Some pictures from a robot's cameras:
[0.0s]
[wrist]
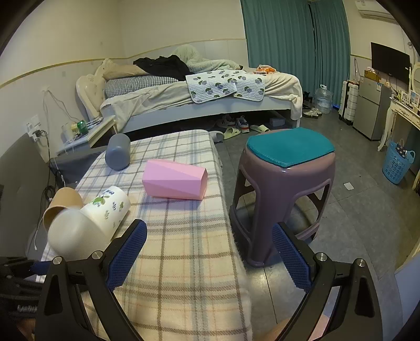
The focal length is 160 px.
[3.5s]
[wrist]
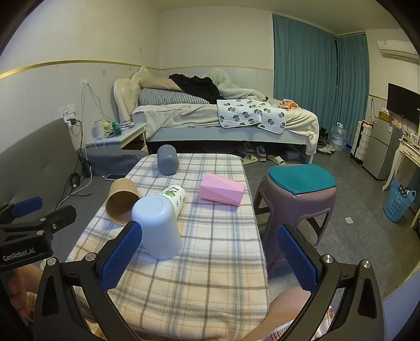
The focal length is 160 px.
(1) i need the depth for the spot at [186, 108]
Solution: 145 centimeters
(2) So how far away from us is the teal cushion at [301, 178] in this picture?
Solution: 56 centimeters
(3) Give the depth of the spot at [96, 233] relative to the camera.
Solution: 29 centimeters
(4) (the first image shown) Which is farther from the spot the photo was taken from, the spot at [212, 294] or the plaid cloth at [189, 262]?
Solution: the plaid cloth at [189, 262]
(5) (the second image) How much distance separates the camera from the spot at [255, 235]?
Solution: 30 centimeters
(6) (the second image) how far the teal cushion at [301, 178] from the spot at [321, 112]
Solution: 321 centimeters
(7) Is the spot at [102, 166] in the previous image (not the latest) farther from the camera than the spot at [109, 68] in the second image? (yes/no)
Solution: no
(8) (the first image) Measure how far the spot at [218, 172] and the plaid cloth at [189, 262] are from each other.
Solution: 19 centimeters
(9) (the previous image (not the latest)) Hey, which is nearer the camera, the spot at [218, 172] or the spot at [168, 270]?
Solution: the spot at [168, 270]
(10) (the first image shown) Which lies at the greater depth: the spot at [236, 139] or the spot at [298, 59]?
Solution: the spot at [298, 59]
